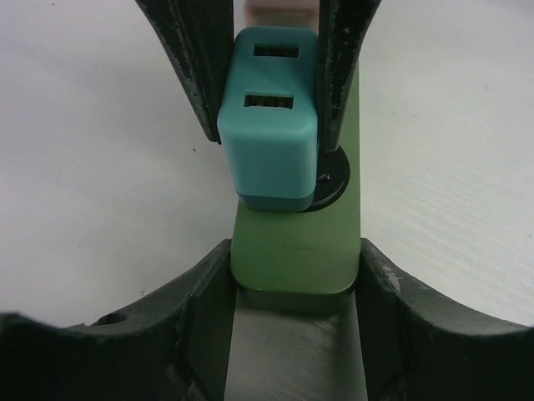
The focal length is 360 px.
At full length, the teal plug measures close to 57 mm.
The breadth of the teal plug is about 25 mm.
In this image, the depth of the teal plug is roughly 90 mm.
